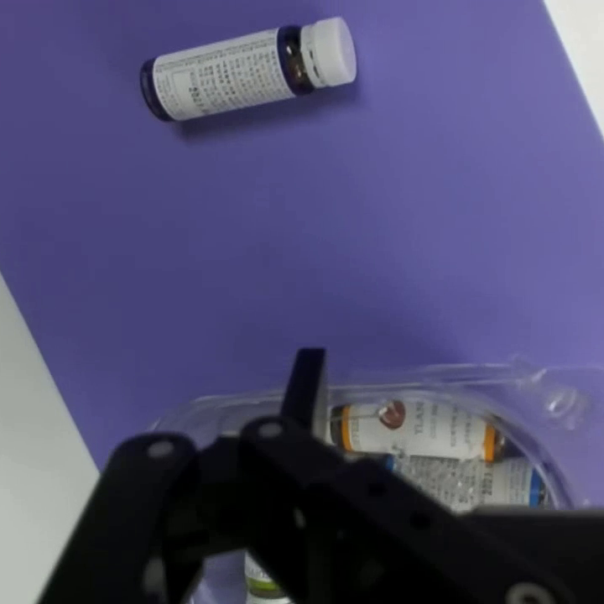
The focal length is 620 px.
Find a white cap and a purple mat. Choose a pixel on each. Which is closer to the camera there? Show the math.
White cap: at (332, 53), depth ≈ 21.4 cm
Purple mat: at (258, 235), depth ≈ 25.6 cm
Depths: 21.4 < 25.6
Closer to the camera: white cap
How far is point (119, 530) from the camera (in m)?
0.09
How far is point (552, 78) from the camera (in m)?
0.22
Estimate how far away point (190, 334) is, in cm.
27.2
